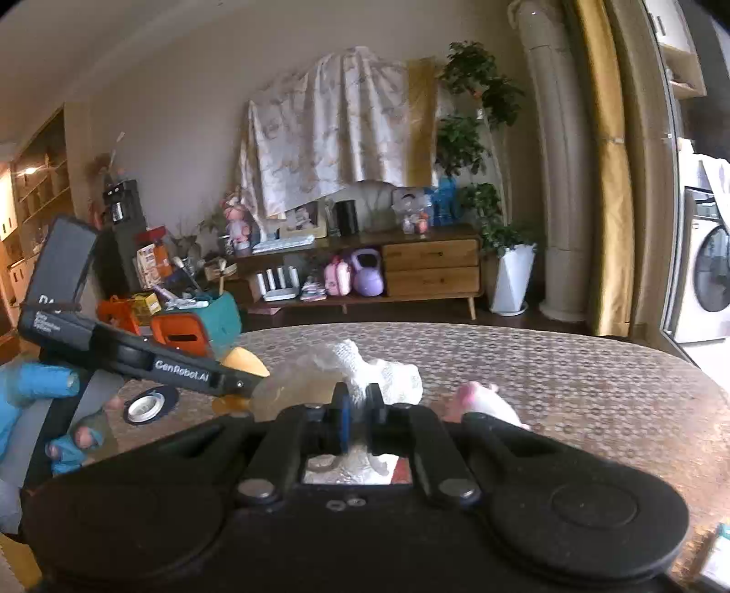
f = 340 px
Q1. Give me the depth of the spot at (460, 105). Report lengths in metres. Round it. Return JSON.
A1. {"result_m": 1.5}

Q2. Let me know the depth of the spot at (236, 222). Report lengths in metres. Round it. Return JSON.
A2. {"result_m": 2.1}

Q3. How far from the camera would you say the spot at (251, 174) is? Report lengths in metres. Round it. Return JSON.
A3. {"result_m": 1.9}

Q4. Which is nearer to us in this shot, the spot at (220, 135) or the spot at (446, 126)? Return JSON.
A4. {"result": "spot at (446, 126)"}

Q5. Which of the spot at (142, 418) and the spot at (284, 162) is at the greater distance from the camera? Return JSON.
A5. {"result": "spot at (284, 162)"}

